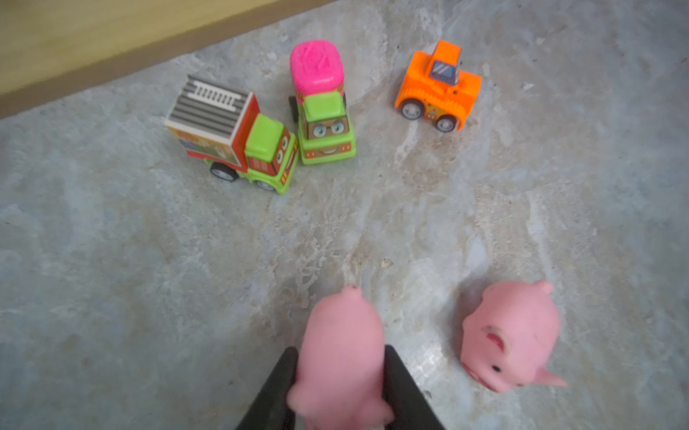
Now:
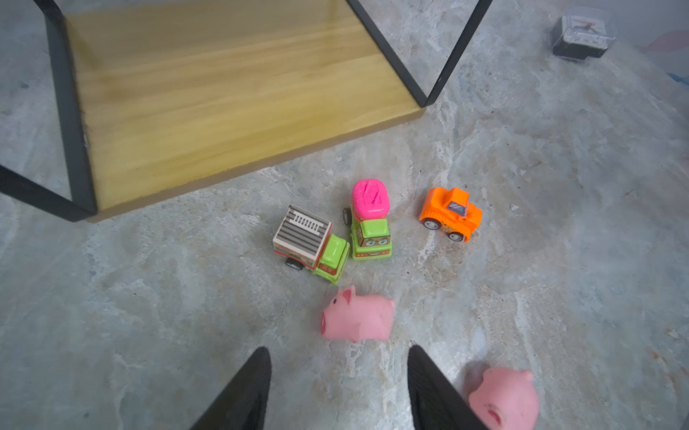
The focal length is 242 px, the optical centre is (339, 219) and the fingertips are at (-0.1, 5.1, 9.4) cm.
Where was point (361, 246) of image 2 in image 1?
[308, 138]
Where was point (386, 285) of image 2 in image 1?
[350, 192]
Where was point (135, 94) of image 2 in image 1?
out of view
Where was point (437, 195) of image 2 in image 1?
[416, 61]
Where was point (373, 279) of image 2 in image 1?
[332, 187]
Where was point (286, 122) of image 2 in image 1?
out of view
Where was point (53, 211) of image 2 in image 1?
out of view
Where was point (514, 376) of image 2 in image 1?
[526, 289]
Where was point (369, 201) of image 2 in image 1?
[310, 67]
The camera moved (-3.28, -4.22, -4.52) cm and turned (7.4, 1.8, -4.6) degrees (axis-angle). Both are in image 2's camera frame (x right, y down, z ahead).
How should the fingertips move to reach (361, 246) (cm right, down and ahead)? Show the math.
Match in image 1: (308, 138)
Lens distortion: small
Corrected for the turn = (308, 138) rotated by (-7.4, -1.8, 4.6) degrees = (307, 169)
Parallax in y = 169 - 246 = -77 px
Pixels from centre = 169 - 219 = -50 px
Depth = (focal length * move down - pixels from centre * move ahead) / parallax = (242 * (-4.22) - (-50) * (-4.52)) / (-77) = (-1021.24 - 226) / (-77) = -1247.24 / (-77) = 16.2 cm
Right of the camera = (x - centre x) * depth / focal length = (361 - 339) * 16.2 / 242 = 1.5 cm
Down from the camera = (y - centre y) * depth / focal length = (246 - 219) * 16.2 / 242 = 1.8 cm
Offset = (right, down, depth) - fingertips = (1.5, 1.8, 16.2) - (-0.1, 5.1, 9.4) = (1.6, -3.3, 6.8) cm
Between the fingers? no
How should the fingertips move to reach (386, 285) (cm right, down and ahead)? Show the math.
Match in image 1: (350, 192)
Lens distortion: small, but non-square pixels can throw off triangulation
Depth: about 18.1 cm
Right of the camera: about 3.5 cm
Down from the camera: about 4.6 cm
Offset = (right, down, depth) - fingertips = (3.5, 4.6, 18.1) - (-0.1, 5.1, 9.4) = (3.6, -0.5, 8.7) cm
Between the fingers? no
